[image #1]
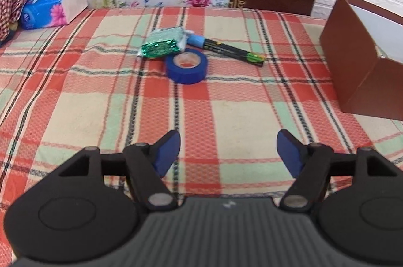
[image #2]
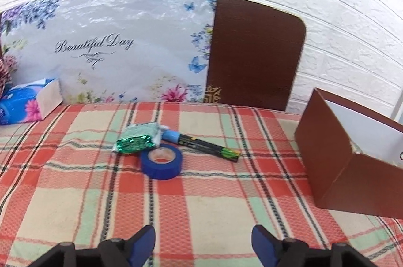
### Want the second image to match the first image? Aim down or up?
down

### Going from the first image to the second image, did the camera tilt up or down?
up

